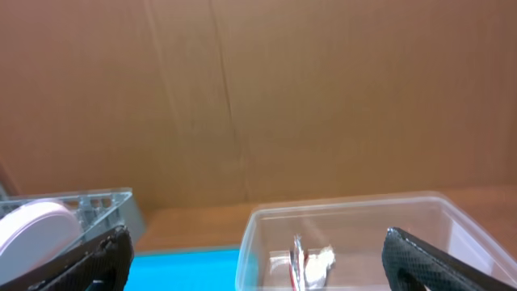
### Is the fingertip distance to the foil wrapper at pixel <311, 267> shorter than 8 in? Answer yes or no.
no

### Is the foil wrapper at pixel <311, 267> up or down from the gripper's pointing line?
down

